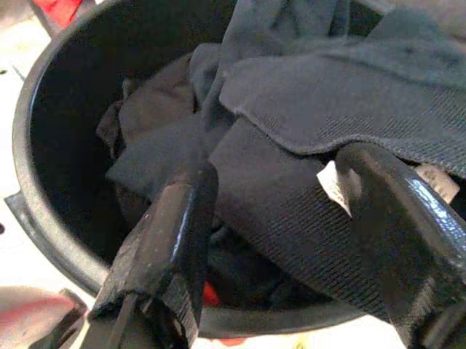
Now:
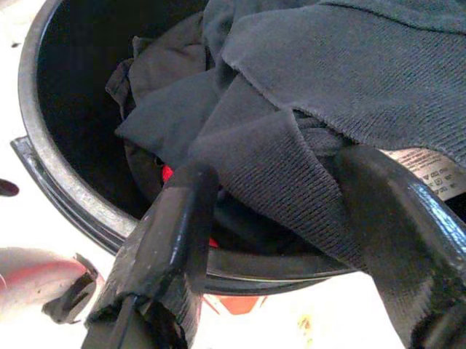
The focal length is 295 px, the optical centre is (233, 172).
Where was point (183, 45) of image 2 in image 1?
[171, 86]
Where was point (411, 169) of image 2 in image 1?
hidden
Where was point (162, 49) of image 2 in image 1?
[151, 91]
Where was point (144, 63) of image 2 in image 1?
[134, 104]
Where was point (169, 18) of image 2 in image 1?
[157, 61]
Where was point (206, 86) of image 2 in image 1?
[195, 129]
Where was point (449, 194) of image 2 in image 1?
hidden
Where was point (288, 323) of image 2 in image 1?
out of view
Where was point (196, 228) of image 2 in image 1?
on the gripper
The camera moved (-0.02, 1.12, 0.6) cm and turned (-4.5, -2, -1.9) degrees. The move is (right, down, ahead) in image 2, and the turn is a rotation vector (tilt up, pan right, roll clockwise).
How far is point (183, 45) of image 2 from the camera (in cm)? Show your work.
In image 1: (171, 86)
Lens distortion: small
Corrected for the turn = (171, 86) rotated by (4.5, 2, 1.9) degrees = (183, 59)
Disparity in y = 59 - 45 = 14 px
Pixels from centre = 59 - 172 = -113 px
Depth = (focal length * move down - pixels from centre * move ahead) / disparity = (295 * 1.12 - (-113) * 0.6) / 14 = (330.4 - (-67.8)) / 14 = 398.2 / 14 = 28.4 cm
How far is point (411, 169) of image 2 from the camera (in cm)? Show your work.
In image 1: hidden, so can't triangulate
Depth ≈ 11.4 cm
